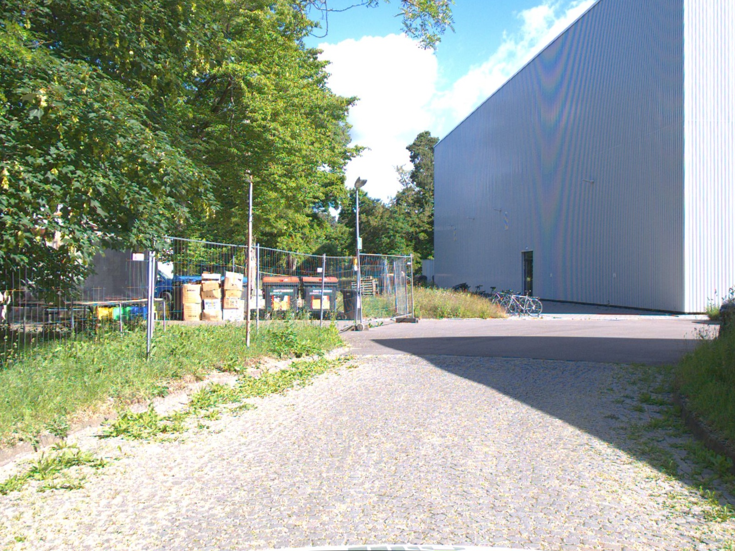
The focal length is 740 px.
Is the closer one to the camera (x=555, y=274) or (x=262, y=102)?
(x=262, y=102)

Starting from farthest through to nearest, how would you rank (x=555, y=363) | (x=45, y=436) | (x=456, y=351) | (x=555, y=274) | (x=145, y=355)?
1. (x=555, y=274)
2. (x=456, y=351)
3. (x=555, y=363)
4. (x=145, y=355)
5. (x=45, y=436)

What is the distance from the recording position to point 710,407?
308 inches

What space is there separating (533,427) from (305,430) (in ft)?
7.56

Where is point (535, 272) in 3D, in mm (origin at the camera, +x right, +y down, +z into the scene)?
(10422, -177, 46027)

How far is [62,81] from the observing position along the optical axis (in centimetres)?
822

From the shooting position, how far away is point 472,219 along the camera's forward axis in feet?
200

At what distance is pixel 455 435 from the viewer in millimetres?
6907

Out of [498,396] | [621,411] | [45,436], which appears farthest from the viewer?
[498,396]

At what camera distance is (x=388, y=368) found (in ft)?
40.5

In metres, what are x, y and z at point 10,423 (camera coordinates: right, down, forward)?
(-3.11, 1.23, 6.48)

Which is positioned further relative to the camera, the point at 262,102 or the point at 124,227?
the point at 262,102

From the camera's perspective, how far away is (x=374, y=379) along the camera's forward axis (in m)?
10.9

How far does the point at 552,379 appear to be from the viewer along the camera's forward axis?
10.9m

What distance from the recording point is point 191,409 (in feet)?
28.7

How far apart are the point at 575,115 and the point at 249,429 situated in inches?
1411

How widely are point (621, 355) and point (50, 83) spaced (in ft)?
36.7

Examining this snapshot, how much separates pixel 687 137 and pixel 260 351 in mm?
22367

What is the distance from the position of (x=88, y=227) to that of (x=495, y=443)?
4.83 metres

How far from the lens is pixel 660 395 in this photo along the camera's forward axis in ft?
33.0

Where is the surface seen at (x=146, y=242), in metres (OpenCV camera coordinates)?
(-2.64, -0.38, 8.89)

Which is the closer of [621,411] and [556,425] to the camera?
[556,425]

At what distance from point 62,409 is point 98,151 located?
2946 millimetres
